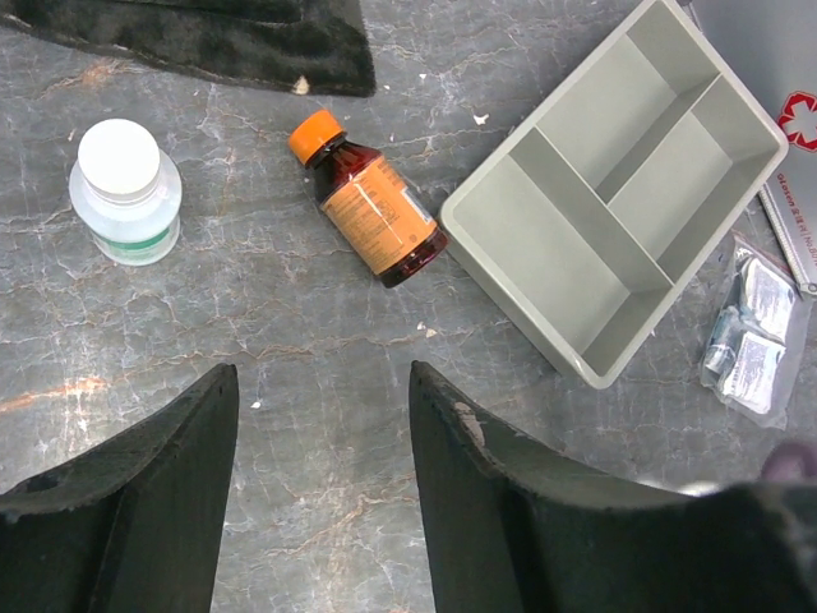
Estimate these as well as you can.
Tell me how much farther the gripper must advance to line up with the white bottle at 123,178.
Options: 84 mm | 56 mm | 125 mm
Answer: 84 mm
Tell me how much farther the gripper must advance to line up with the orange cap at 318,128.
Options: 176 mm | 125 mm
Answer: 176 mm
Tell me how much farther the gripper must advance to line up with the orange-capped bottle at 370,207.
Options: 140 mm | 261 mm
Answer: 140 mm
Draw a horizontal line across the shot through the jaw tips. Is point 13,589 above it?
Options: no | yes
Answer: no
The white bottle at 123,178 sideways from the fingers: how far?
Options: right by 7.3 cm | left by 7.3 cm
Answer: left by 7.3 cm
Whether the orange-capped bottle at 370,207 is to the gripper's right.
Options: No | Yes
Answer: Yes
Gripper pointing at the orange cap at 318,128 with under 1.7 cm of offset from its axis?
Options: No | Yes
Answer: No
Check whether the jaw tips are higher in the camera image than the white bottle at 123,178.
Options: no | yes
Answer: no
